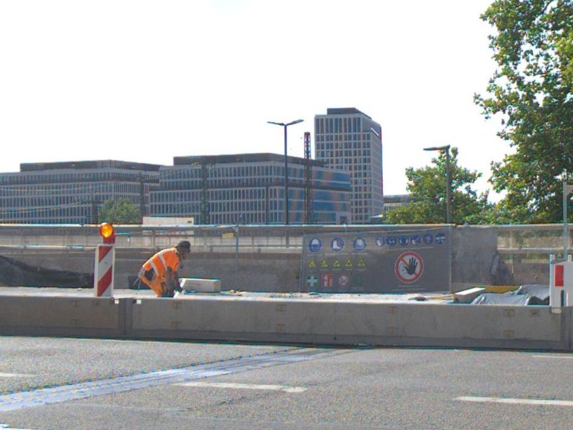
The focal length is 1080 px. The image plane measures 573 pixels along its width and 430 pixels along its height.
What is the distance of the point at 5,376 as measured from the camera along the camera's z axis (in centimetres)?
1090

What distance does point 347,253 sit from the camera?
939 inches

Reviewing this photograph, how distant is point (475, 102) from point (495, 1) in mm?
2747

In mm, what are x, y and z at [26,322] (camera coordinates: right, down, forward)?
(-3571, 1418, 15580)

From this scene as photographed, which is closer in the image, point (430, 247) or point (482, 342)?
point (482, 342)

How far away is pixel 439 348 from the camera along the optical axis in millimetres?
12883

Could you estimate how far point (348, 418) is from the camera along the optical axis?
820 centimetres

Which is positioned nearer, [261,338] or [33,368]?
[33,368]

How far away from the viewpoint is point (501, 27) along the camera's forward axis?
2923cm

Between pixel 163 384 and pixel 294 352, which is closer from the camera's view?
pixel 163 384

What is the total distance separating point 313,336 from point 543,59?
17696 millimetres

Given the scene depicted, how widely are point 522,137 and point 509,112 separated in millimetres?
2291

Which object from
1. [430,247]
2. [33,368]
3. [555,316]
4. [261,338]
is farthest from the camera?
[430,247]

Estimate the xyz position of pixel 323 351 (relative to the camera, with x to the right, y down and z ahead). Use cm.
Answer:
(45, 155, 1292)

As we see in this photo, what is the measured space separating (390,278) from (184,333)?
943cm

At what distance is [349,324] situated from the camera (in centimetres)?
1381

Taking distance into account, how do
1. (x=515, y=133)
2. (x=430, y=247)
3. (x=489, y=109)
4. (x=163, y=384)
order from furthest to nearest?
(x=489, y=109), (x=515, y=133), (x=430, y=247), (x=163, y=384)

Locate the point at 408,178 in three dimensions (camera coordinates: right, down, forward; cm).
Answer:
(755, -215, 6659)

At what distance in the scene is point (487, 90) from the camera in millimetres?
28011

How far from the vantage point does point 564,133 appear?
25930 millimetres

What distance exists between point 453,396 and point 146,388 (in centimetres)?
277

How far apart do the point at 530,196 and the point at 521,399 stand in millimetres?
19801

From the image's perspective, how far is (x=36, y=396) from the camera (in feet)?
31.2
